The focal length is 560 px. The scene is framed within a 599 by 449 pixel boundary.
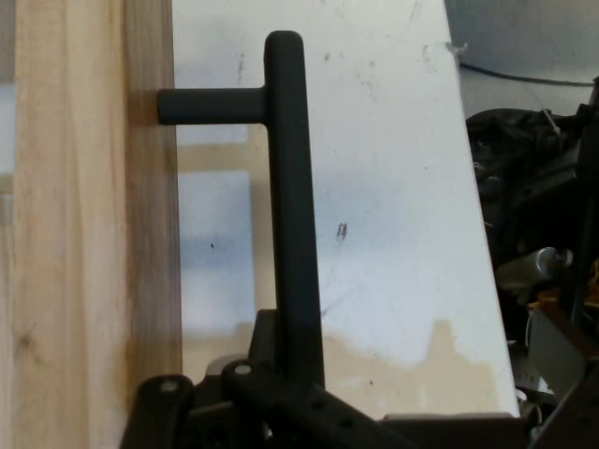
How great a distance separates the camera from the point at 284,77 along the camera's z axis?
18.5 cm

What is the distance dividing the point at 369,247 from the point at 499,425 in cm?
16.7

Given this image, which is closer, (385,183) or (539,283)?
(385,183)

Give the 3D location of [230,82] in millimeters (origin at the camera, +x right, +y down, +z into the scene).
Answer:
(-35, -71, 284)

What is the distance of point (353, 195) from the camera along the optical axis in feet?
0.910

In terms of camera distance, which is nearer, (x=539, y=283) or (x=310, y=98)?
(x=310, y=98)

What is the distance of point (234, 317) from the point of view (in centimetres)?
26.5

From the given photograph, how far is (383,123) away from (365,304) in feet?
0.299

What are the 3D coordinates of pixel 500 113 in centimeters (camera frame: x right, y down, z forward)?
(25.1, -13.9, 71.6)

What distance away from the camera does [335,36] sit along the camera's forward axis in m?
0.291

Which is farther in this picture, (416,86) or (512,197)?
(512,197)

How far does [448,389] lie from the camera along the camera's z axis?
0.264 metres

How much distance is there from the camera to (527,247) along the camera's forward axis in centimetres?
63.9

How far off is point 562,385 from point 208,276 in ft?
0.536

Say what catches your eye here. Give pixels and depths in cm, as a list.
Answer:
- handle (290, 188): 17.8 cm

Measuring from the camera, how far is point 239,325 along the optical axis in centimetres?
26.5

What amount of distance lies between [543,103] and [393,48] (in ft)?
2.288

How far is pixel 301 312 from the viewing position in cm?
17.1
